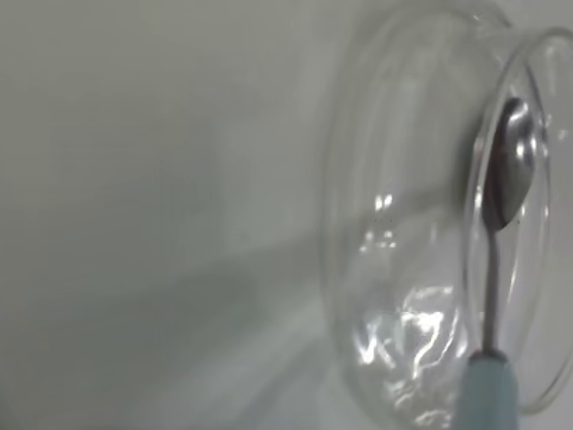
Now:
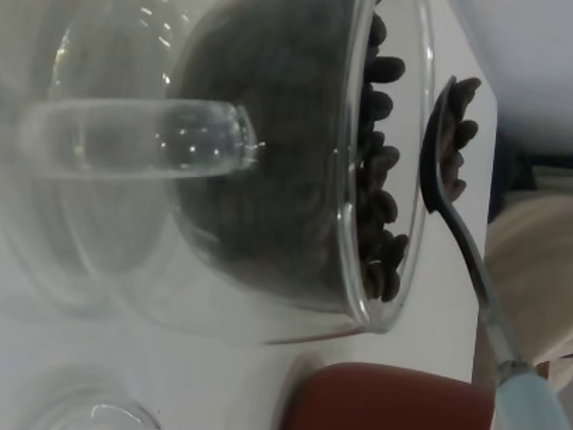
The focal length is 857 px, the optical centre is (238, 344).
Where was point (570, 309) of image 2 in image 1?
out of view
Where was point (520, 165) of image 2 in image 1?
out of view
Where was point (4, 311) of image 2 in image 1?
out of view
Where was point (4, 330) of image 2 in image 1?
out of view
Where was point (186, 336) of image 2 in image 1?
out of view
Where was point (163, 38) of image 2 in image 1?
out of view
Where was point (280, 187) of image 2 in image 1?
out of view
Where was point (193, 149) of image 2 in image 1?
out of view
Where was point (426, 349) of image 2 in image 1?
out of view
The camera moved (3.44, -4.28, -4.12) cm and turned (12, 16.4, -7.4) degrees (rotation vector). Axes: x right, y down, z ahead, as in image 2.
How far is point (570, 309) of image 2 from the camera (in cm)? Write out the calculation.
In image 1: out of view, so can't triangulate
Estimated depth ≈ 103.6 cm
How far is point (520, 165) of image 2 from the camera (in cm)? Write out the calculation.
In image 1: out of view, so can't triangulate
Estimated depth ≈ 114.0 cm
